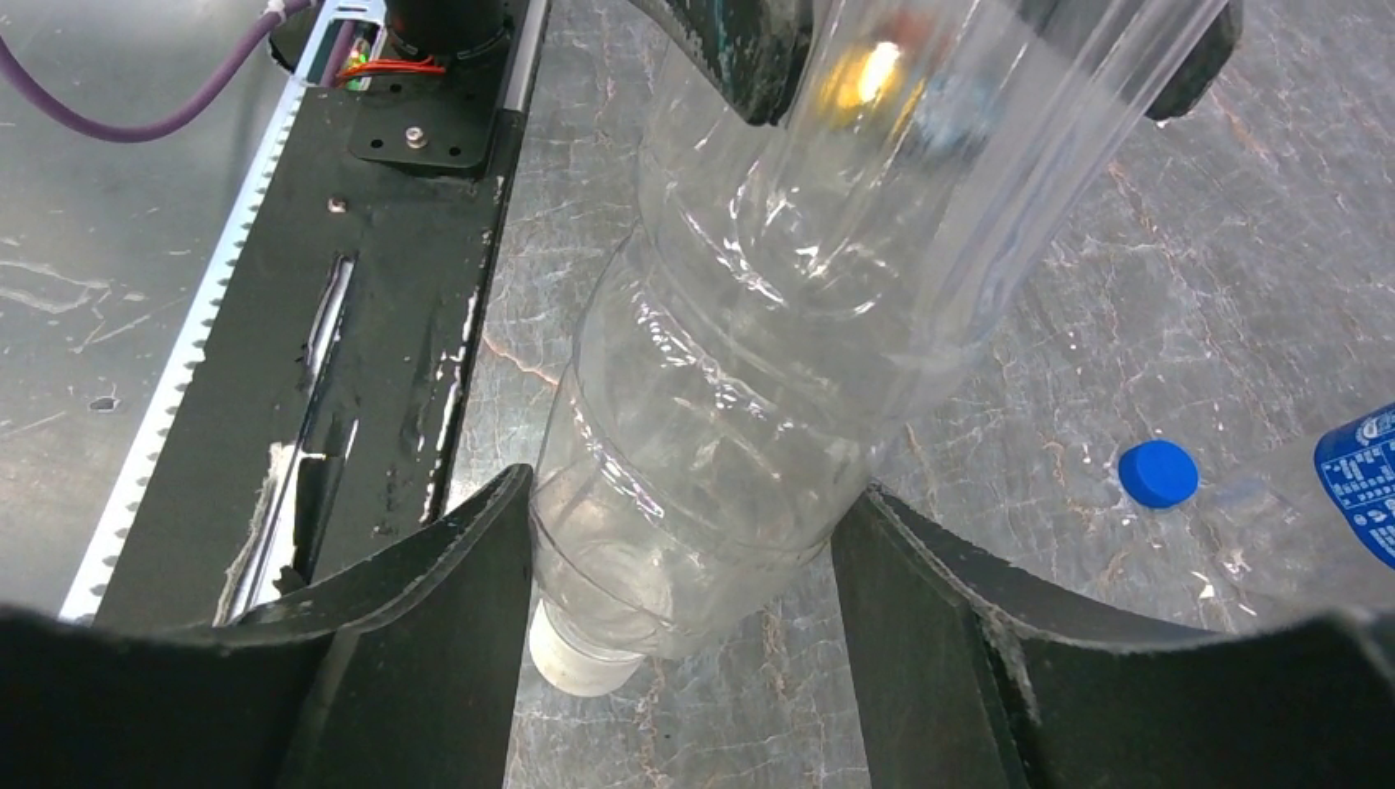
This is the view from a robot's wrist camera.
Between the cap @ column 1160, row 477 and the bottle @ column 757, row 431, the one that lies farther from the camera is the cap.
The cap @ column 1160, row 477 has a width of 32 mm.
